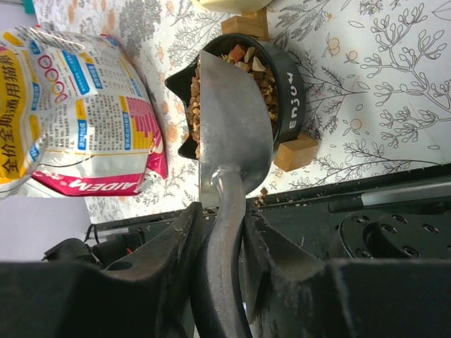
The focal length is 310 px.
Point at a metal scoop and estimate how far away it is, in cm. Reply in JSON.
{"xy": [236, 129], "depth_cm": 14.9}
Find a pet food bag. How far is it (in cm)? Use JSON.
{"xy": [55, 136], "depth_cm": 34.9}
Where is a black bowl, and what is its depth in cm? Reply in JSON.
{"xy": [275, 59], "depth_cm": 24.3}
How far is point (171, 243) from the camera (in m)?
0.093
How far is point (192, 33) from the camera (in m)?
0.379
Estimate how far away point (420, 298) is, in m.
0.031
